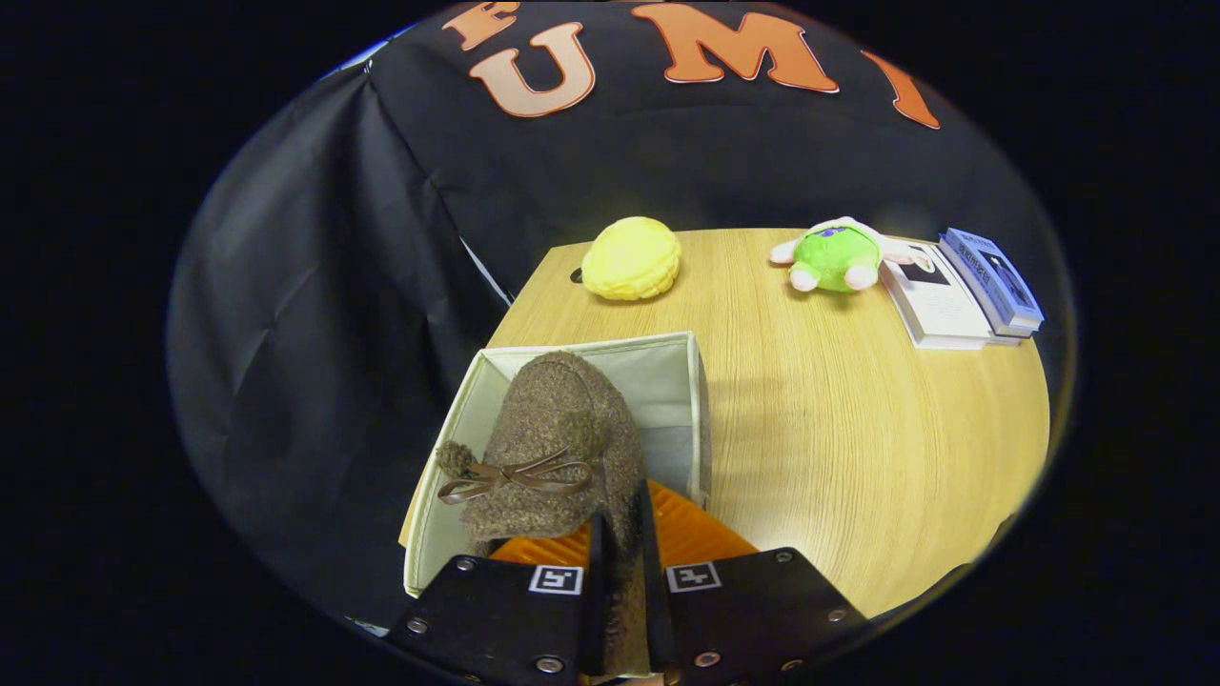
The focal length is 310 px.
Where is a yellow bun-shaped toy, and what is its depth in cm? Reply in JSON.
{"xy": [629, 268], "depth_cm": 43.2}
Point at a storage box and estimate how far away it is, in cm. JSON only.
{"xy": [650, 365], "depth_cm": 23.3}
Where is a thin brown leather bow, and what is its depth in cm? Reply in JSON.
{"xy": [522, 473], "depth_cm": 11.8}
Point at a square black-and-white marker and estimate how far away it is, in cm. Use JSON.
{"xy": [557, 579], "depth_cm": 6.0}
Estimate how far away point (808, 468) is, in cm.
26.0
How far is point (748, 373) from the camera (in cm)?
36.2
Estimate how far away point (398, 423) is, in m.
0.66
